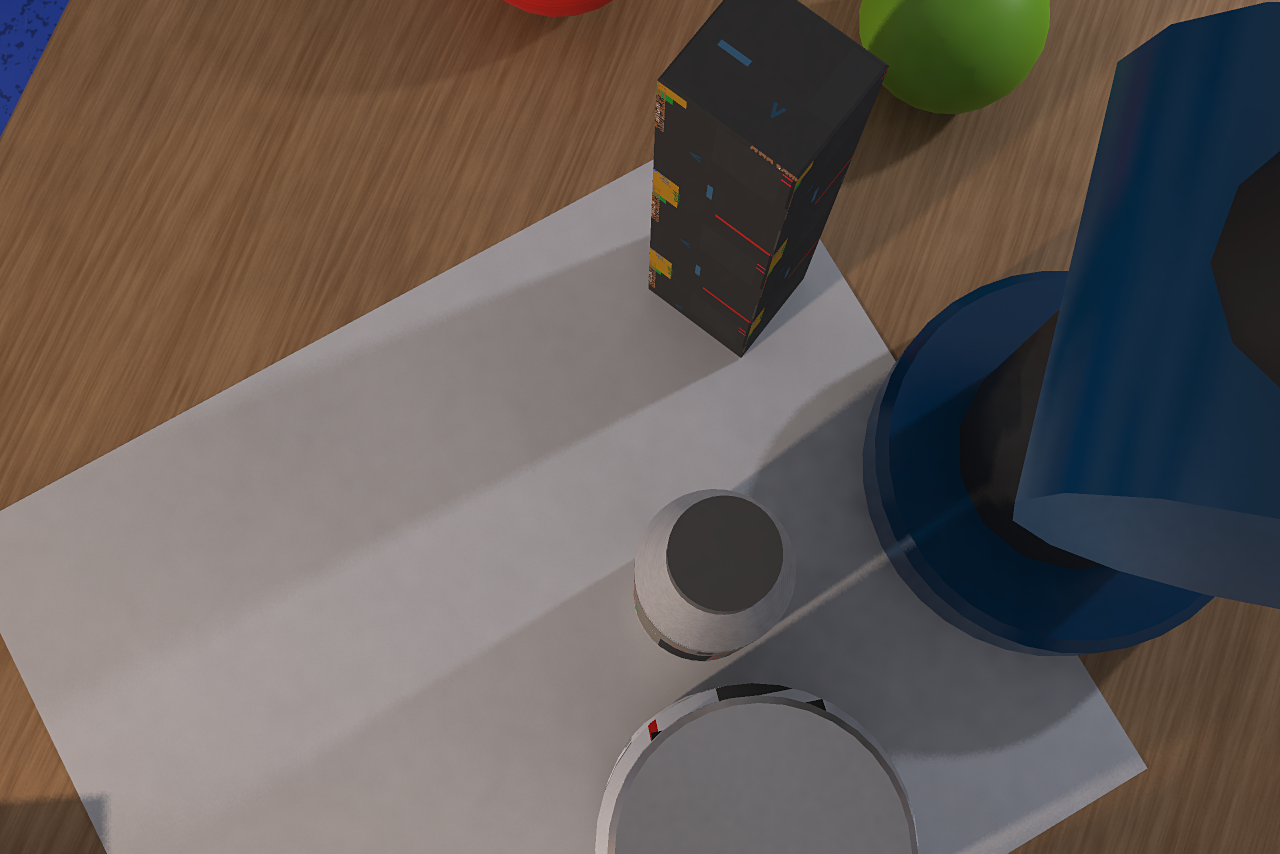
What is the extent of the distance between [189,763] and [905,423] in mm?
273

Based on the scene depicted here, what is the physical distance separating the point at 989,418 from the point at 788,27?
0.150m

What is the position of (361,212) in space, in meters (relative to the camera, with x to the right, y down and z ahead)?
(-0.104, -0.080, 0.543)

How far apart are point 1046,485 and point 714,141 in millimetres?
122

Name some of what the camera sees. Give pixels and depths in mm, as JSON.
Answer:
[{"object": "box", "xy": [752, 160], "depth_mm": 362}]

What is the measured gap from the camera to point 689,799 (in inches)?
15.16

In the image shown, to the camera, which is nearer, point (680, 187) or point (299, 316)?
point (680, 187)

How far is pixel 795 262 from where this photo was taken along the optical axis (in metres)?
0.476

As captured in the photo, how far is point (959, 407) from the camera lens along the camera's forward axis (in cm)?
49.4

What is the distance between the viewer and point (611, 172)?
0.547 metres

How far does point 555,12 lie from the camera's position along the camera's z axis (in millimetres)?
530

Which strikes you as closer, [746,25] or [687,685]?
[746,25]

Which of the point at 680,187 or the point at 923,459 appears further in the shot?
the point at 923,459

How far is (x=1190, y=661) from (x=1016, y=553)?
0.279ft

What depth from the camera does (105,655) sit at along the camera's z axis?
0.511 m

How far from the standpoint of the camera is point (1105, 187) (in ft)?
1.080

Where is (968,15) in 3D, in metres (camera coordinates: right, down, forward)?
(0.112, -0.140, 0.495)

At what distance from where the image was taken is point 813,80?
0.359 metres
